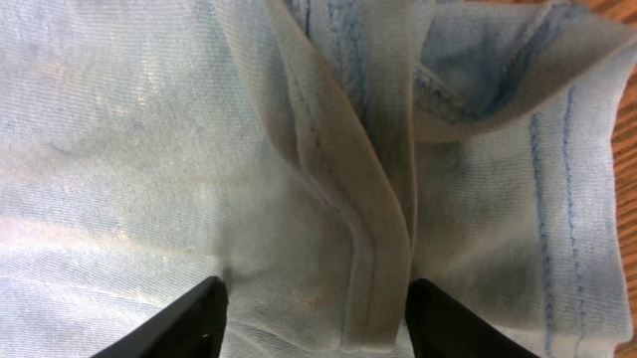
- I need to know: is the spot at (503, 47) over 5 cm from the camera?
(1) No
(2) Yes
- (2)
